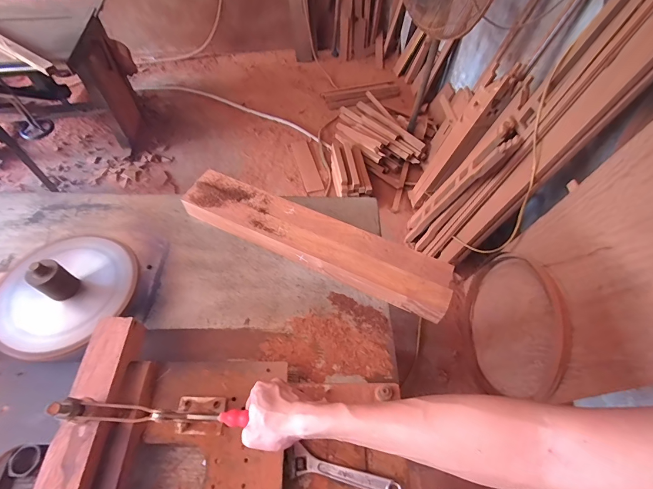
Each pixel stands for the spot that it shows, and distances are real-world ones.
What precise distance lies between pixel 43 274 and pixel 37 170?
4.891 ft

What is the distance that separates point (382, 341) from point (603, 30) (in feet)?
3.369

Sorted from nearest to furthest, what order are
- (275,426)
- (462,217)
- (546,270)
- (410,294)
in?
(275,426) → (410,294) → (546,270) → (462,217)

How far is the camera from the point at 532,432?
298 mm

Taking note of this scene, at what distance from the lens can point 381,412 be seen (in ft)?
1.197

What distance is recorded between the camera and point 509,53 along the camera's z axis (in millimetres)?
1541

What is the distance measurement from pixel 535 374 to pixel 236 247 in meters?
1.050

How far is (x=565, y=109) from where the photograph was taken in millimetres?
1055

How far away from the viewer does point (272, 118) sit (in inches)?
89.13

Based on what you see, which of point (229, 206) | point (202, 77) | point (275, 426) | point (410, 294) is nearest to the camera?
point (275, 426)

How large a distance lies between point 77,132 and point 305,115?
4.743 ft

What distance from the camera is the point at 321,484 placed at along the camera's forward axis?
515 mm

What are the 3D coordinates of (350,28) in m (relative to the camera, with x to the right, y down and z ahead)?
(0.179, -1.624, 2.513)

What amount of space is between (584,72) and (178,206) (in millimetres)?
1189

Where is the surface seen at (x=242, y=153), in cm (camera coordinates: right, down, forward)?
(-51.4, -56.1, 205.0)

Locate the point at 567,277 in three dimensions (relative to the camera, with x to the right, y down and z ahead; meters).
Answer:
(0.754, 0.102, 1.044)

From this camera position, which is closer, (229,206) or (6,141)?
(229,206)

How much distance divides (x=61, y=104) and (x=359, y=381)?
76.84 inches

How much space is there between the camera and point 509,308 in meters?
1.213

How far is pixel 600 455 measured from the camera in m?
0.262

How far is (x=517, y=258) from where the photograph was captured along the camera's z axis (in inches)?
48.76

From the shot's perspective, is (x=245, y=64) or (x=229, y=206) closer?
(x=229, y=206)

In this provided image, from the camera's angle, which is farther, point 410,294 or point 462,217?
point 462,217
